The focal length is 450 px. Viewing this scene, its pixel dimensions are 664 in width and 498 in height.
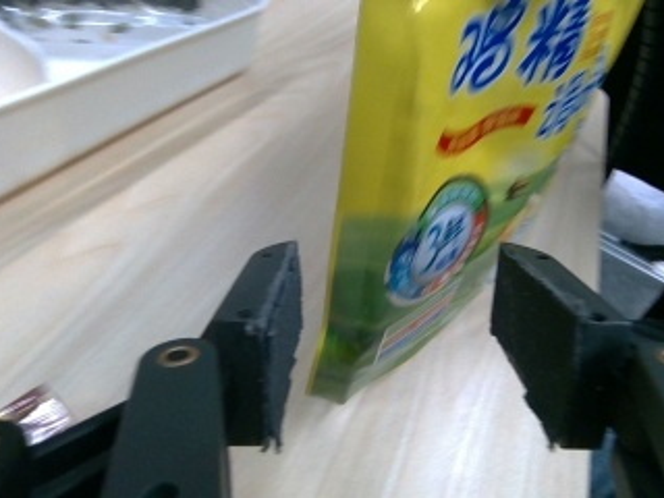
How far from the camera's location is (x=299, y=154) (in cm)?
28.4

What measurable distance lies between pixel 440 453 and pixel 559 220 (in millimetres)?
196

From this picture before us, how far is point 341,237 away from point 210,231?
0.14 metres

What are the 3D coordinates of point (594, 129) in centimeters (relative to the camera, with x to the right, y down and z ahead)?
(24.5, -11.2, 40.5)

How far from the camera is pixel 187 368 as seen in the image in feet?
0.22

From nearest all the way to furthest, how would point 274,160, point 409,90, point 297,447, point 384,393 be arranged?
point 409,90, point 297,447, point 384,393, point 274,160

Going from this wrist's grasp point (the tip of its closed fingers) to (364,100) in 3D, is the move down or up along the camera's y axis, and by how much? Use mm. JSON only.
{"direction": "up", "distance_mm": 33}

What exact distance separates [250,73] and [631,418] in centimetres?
31.9

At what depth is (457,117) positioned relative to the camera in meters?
0.10

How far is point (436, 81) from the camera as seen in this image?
82 millimetres

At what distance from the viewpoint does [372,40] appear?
7.2 cm

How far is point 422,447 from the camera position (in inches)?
7.32

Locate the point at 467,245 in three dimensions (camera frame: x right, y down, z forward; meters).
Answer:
(0.041, -0.001, 0.135)

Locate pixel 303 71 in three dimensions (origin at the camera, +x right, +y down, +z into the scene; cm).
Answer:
(-2.1, -13.5, 34.4)

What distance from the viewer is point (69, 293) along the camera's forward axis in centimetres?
19.3

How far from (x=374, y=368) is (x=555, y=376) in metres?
0.08

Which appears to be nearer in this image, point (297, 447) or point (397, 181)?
point (397, 181)

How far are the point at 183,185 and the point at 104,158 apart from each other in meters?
0.04

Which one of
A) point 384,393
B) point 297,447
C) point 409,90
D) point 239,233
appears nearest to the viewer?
point 409,90

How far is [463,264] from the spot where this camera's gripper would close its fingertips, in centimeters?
4.5

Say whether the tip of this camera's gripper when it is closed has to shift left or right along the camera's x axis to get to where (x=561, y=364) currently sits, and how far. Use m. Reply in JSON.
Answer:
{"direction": "right", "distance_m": 0.022}

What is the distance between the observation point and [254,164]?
268mm

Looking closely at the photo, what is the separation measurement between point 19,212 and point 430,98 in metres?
0.20

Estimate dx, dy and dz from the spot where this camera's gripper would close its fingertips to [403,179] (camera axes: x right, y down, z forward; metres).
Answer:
(-0.003, -0.021, -0.029)

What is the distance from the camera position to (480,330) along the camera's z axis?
230 millimetres

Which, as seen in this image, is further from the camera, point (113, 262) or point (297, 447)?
point (113, 262)
